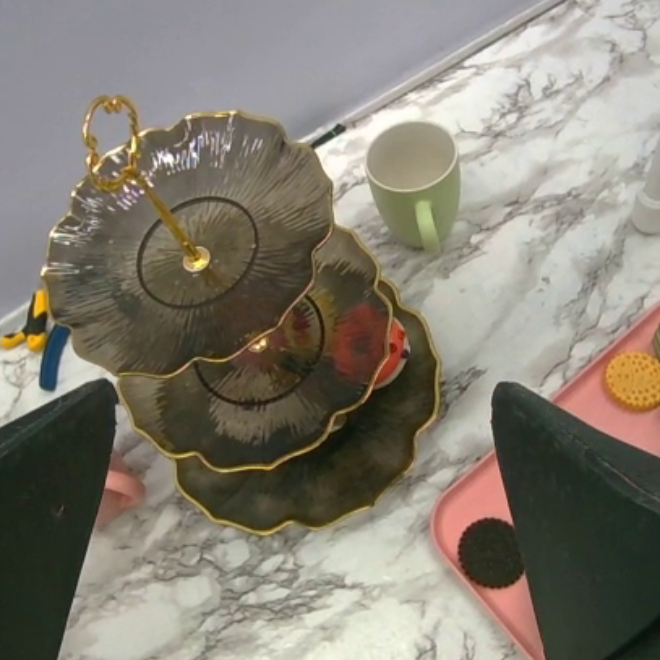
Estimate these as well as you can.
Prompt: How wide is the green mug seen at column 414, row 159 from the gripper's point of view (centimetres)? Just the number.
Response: 7.8

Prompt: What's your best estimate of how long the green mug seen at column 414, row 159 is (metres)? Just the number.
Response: 0.111

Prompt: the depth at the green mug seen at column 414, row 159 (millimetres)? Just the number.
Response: 584

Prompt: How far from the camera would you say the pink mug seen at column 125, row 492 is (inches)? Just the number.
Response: 18.8

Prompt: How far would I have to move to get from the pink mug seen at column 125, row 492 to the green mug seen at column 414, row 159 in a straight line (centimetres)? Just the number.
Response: 37.6

